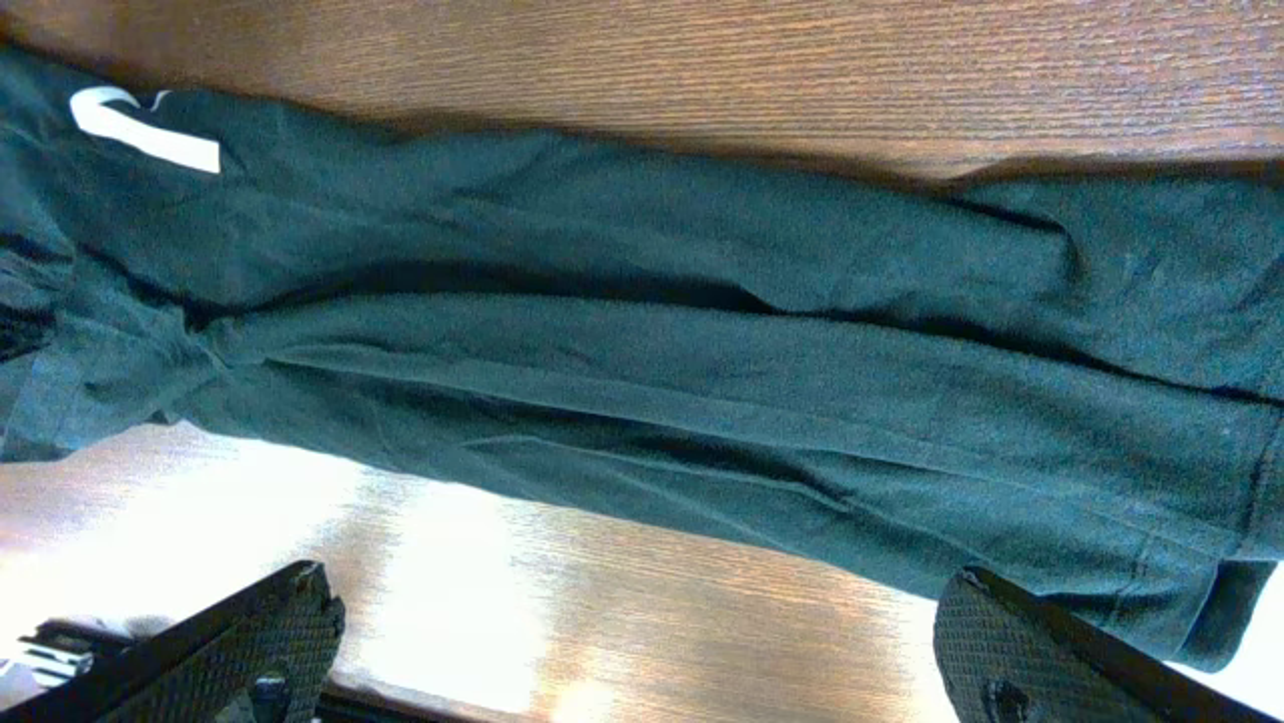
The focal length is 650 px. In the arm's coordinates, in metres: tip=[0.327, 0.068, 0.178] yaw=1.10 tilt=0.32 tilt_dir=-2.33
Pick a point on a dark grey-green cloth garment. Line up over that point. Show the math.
Dark grey-green cloth garment: at (897, 384)
Spot straight below the gripper: (778, 301)
Error right in the image ≈ 0.048 m
Error up in the image ≈ -0.027 m
Image right, in the arm's axes = (cos(yaw), sin(yaw)) = (cos(1.10), sin(1.10)) = (0.454, 0.891)
Image up, in the arm's axes = (-sin(yaw), cos(yaw)) = (-0.891, 0.454)
Move = error right × image right + error up × image up = 0.048 × (0.454, 0.891) + (-0.027) × (-0.891, 0.454) = (0.046, 0.031) m
Target = tip + move = (0.327, 0.068) + (0.046, 0.031) = (0.373, 0.099) m
Length of the move = √(0.046² + 0.031²) = 0.055 m
Lined up to begin with (within 0.02 m)? 0.055 ≥ 0.02, so no
